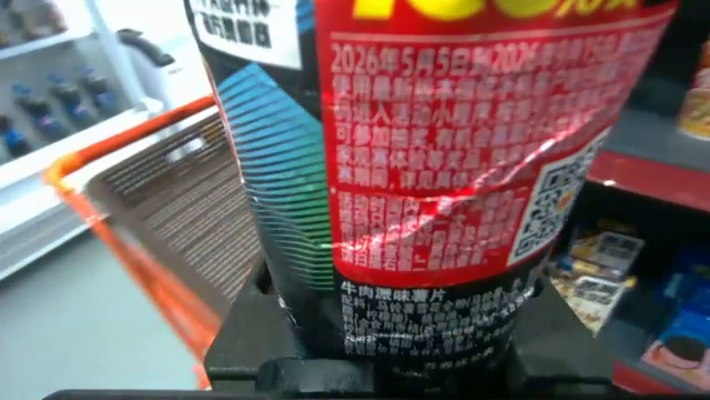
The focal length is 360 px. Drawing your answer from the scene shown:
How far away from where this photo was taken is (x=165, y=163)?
0.595 meters

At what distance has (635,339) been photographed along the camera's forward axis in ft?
2.117

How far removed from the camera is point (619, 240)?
0.585 metres
